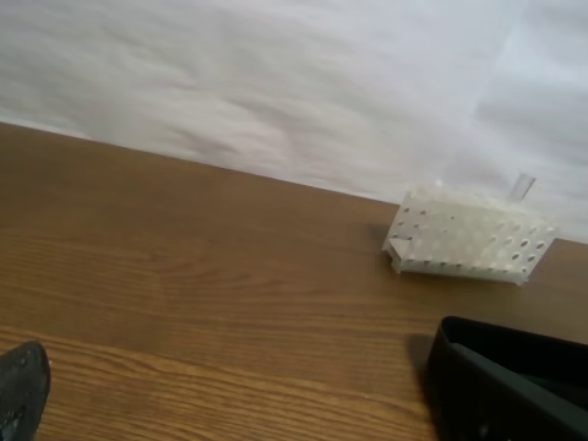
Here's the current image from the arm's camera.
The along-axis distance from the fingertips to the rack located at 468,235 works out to 34.3 centimetres.
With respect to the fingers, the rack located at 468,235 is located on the right.
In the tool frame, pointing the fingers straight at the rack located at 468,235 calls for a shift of 24.1 centimetres to the right and 14.3 centimetres down.
